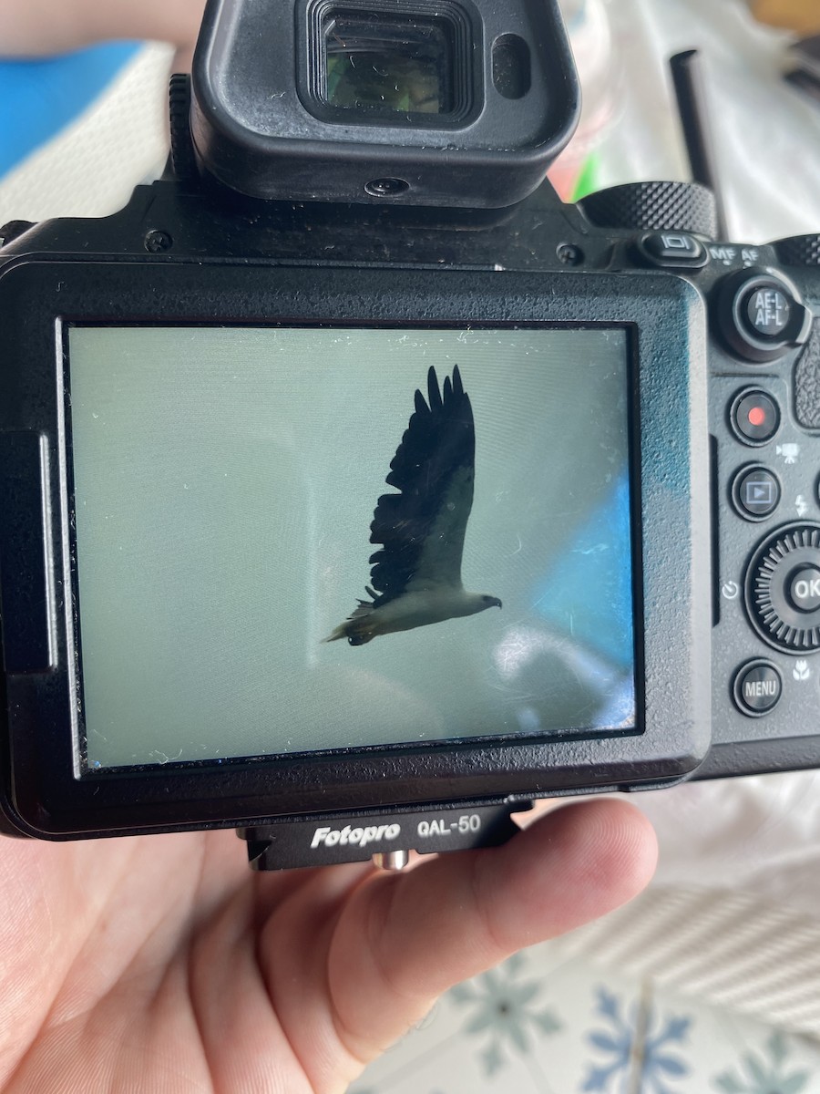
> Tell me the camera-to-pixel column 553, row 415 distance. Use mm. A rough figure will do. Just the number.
146
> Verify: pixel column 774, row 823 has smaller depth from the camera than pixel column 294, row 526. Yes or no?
no
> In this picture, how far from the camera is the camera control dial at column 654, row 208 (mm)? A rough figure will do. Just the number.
159
